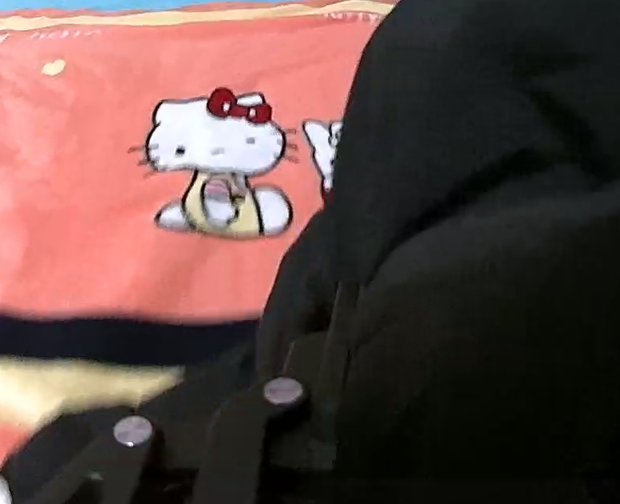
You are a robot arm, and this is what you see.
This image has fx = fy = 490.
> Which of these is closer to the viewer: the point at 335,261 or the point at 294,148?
The point at 335,261.
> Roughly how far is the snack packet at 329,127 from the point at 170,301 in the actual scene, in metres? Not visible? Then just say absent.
absent
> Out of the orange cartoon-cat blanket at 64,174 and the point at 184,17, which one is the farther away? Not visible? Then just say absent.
The point at 184,17.
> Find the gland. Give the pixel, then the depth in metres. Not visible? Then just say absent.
absent
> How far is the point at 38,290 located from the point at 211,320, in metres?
0.124 m.
